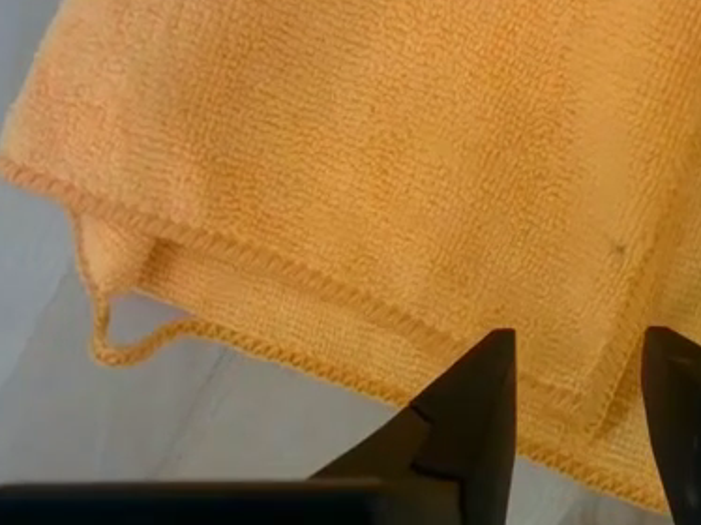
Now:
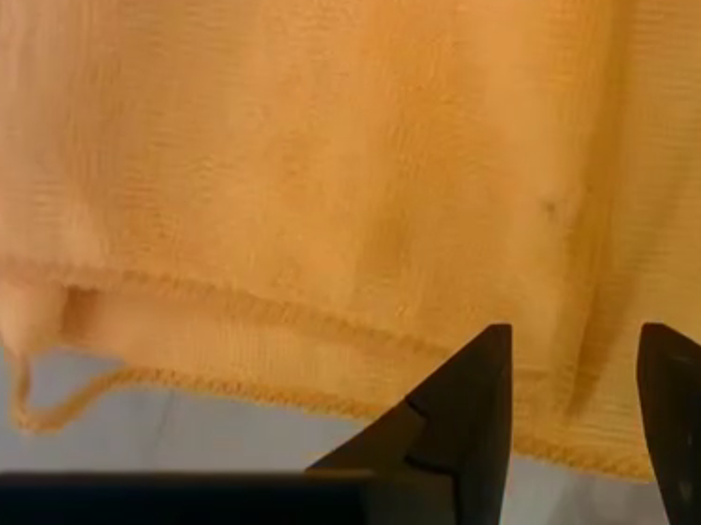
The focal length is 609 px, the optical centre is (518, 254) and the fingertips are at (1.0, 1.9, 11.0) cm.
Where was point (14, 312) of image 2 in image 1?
[106, 252]
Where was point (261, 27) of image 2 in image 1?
[383, 34]
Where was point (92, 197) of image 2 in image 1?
[201, 162]
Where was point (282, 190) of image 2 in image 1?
[371, 185]
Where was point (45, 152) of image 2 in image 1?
[169, 114]
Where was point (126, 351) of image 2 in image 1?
[195, 305]
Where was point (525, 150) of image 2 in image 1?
[604, 193]
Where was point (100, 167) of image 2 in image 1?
[213, 135]
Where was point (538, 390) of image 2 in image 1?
[574, 411]
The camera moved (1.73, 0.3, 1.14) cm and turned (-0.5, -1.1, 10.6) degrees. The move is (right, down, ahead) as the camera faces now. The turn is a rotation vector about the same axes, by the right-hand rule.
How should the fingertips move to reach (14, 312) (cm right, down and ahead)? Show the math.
Same point in image 1: (106, 252)
Lens distortion: small
Without the rotation = (106, 252) rotated by (0.5, 1.1, -10.6) degrees = (129, 321)
Shift in x = 129 − 14 = 115 px
Pixels from centre = 129 − 518 = -389 px
Depth = (focal length × move right − pixels from centre × move ahead) / shift = (609 × 1.73 − (-389) × 1.14) / 115 = (1053.57 − (-443.46)) / 115 = 1497.03 / 115 = 13.0 cm
Right of the camera = (x − centre x) × depth / focal length = (14 − 518) × 13.0 / 609 = -10.8 cm
Down from the camera = (y − centre y) × depth / focal length = (312 − 254) × 13.0 / 609 = 1.2 cm
From the fingertips = (right, down, depth) − fingertips = (-10.8, 1.2, 13.0) − (1.0, 1.9, 11.0) = (-11.8, -0.7, 2.0) cm
Between the fingers? no
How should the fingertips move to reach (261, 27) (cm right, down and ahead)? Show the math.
Same point in image 1: (383, 34)
Lens distortion: small
Without the rotation = (383, 34) rotated by (0.5, 1.1, -10.6) degrees = (356, 57)
Shift in x = 356 − 261 = 95 px
Pixels from centre = 356 − 518 = -162 px
Depth = (focal length × move right − pixels from centre × move ahead) / shift = (609 × 1.73 − (-162) × 1.14) / 95 = (1053.57 − (-184.68)) / 95 = 1238.25 / 95 = 13.0 cm
Right of the camera = (x − centre x) × depth / focal length = (261 − 518) × 13.0 / 609 = -5.5 cm
Down from the camera = (y − centre y) × depth / focal length = (27 − 254) × 13.0 / 609 = -4.8 cm
From the fingertips = (right, down, depth) − fingertips = (-5.5, -4.8, 13.0) − (1.0, 1.9, 11.0) = (-6.5, -6.7, 2.0) cm
Between the fingers? no
